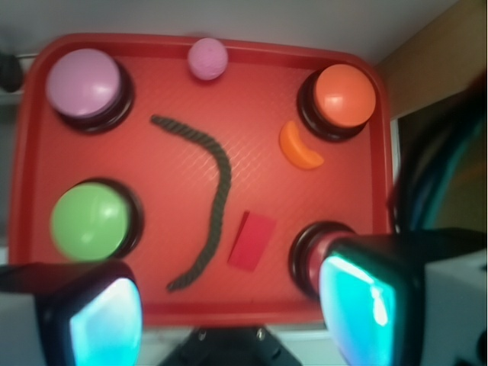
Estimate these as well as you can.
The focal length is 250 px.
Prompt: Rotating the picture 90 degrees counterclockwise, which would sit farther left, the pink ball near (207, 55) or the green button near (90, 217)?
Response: The pink ball.

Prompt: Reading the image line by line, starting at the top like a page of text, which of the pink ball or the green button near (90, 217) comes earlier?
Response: The pink ball.

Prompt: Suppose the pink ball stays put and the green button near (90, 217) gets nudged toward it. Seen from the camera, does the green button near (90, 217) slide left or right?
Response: Right.

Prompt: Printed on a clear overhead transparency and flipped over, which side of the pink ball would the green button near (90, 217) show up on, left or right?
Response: Right.

